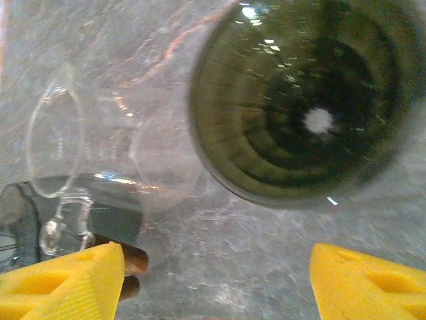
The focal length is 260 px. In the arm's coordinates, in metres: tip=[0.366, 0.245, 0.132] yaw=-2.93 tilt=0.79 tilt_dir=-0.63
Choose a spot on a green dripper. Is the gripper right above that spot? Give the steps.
Green dripper: pixel (299, 100)
Where the gripper would land: (304, 221)
Gap right in the picture ≈ 0.006 m
Gap up in the picture ≈ 0.082 m
Picture right, in the arm's axes = (cos(yaw), sin(yaw)) = (cos(-2.93), sin(-2.93)) = (-0.978, -0.210)
Picture up, in the arm's axes = (-sin(yaw), cos(yaw)) = (0.210, -0.978)
Move = gap right · picture right + gap up · picture up = 0.006 · (-0.978, -0.210) + 0.082 · (0.210, -0.978) = (0.011, -0.081) m
New position = tip + move = (0.366, 0.245) + (0.011, -0.081) = (0.377, 0.164) m
Distance to move = √(0.011² + (-0.081)²) = 0.082 m
Lined up (within 0.02 m)? 0.082 ≥ 0.02, so no
